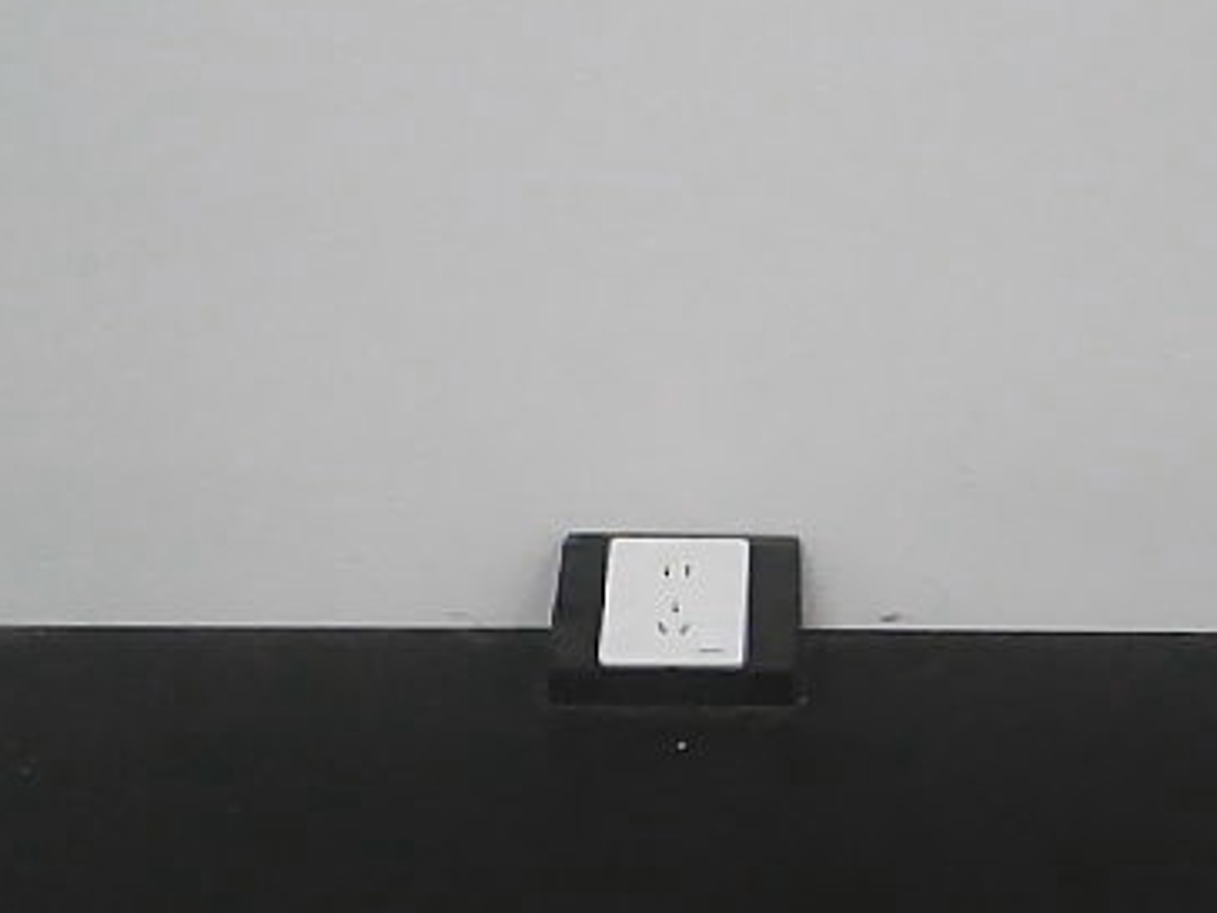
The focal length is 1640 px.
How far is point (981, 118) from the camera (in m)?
0.915
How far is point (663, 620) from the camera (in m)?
0.971
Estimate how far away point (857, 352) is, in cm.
97.8
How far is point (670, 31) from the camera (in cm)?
89.7
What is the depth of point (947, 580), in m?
1.039
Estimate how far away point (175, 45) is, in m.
0.906
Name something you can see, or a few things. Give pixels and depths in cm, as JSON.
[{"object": "black socket mounting box", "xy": [636, 620], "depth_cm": 97.0}]
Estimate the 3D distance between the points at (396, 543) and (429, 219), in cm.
21.0
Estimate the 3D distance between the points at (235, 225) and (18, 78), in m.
0.135
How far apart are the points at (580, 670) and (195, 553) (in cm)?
27.3
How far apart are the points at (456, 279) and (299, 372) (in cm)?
11.7
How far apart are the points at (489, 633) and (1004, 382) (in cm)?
36.2
